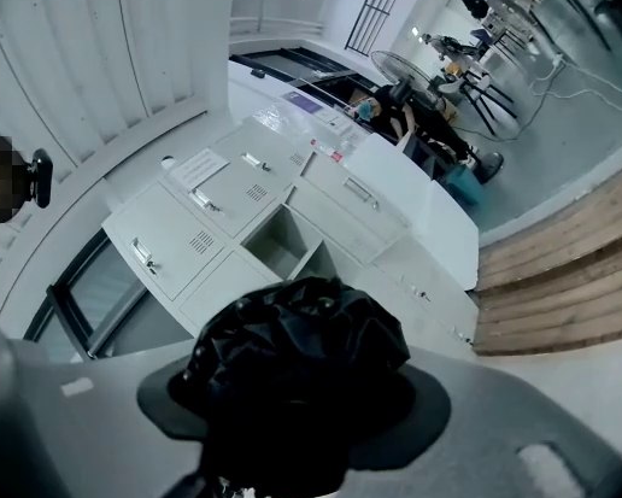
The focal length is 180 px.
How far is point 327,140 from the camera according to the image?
1.01 metres

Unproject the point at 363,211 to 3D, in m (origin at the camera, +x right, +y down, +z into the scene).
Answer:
(0.176, -0.124, 0.597)

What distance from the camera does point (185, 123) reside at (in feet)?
3.89

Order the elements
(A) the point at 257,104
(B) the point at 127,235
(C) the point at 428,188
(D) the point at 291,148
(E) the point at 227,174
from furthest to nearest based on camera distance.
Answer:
(A) the point at 257,104 → (C) the point at 428,188 → (D) the point at 291,148 → (E) the point at 227,174 → (B) the point at 127,235

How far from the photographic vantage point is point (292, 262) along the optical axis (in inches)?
41.67

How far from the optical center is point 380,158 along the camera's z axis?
94.1 centimetres

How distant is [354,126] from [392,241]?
1.95 meters

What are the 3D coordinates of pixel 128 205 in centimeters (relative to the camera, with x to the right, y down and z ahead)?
(-68.1, -16.6, 48.1)

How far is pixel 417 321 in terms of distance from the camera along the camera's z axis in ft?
2.32

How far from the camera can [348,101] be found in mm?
3337

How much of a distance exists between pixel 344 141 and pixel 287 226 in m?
0.72

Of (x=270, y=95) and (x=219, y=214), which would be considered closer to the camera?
(x=219, y=214)

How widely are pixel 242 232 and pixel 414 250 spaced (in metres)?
0.78

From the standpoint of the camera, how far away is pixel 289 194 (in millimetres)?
668

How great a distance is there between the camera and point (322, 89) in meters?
2.68

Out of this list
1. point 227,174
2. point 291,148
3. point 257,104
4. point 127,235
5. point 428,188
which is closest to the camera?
point 127,235

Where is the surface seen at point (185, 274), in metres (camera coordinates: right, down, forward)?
(-0.396, 0.082, 0.494)

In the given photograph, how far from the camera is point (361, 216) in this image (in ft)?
2.00

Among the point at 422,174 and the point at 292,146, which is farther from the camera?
the point at 422,174

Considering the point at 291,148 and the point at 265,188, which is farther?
the point at 291,148

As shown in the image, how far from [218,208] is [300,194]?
30.8cm

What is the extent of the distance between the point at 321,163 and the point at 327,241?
31.3 cm

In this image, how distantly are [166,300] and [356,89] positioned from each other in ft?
16.82
